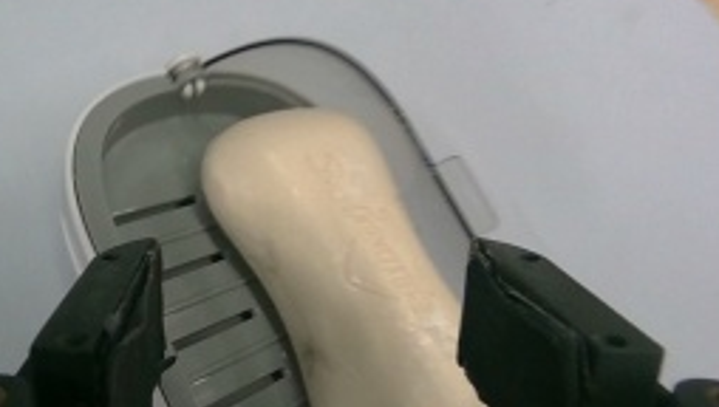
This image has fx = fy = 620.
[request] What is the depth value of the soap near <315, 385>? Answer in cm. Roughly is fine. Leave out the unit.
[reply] 14
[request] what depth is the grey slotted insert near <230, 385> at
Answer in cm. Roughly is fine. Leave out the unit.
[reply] 14
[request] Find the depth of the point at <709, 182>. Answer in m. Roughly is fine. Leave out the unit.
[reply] 0.24
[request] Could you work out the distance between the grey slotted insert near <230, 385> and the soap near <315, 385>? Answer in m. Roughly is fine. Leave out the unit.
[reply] 0.02
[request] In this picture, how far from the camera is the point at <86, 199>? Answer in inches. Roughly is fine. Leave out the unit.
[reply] 5
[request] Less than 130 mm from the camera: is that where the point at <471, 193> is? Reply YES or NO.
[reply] NO.
